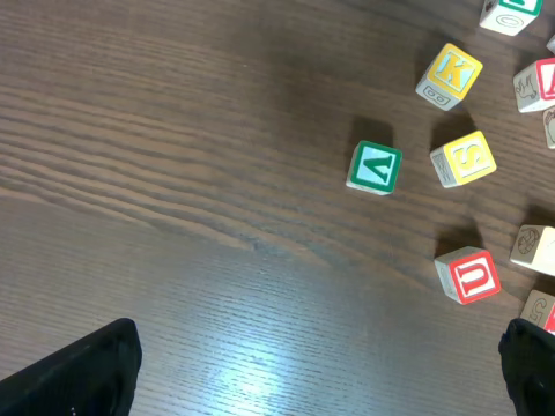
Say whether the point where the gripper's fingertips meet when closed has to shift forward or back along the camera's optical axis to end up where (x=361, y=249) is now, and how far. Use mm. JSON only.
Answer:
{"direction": "forward", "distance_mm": 186}

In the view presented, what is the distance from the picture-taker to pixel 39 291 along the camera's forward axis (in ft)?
0.991

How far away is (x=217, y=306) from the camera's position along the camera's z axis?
0.949 ft

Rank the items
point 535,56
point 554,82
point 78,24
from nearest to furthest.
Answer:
1. point 554,82
2. point 535,56
3. point 78,24

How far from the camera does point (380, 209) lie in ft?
0.919

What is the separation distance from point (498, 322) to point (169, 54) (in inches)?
12.86

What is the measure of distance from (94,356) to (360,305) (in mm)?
226

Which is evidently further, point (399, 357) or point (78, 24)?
point (78, 24)

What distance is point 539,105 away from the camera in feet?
0.828

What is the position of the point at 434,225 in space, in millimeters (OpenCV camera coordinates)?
(120, 14, 276)

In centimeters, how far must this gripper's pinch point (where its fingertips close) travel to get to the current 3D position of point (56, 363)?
5.5

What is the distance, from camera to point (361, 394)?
278mm

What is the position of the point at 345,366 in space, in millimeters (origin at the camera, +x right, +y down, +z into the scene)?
(52, 121, 280)

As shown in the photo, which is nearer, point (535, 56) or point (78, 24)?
point (535, 56)

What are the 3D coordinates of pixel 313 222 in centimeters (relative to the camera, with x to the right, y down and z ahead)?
(2.8, 1.1, 28.5)

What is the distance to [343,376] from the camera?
11.00 inches

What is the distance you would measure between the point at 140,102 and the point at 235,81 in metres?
0.074

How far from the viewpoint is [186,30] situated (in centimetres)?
29.7

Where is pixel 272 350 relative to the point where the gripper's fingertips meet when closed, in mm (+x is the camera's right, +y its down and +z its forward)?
(-13, 74, 190)

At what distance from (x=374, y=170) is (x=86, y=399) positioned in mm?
210

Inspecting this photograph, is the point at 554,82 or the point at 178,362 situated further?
the point at 178,362

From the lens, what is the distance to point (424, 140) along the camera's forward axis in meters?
0.279

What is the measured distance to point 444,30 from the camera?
0.280 m

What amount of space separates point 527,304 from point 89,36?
39.4 centimetres

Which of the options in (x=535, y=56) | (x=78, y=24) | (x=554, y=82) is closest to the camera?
(x=554, y=82)

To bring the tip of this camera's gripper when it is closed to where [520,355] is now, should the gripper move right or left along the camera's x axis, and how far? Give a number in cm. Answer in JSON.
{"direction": "right", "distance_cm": 4.9}

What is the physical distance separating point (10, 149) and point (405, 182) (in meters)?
0.302
